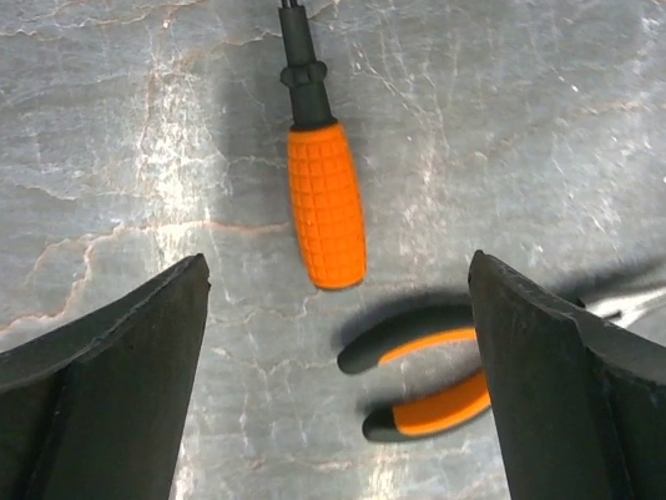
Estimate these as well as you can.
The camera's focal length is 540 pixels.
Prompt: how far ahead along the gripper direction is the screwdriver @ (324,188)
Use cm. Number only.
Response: 4.7

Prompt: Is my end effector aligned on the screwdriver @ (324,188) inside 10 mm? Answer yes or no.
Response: no

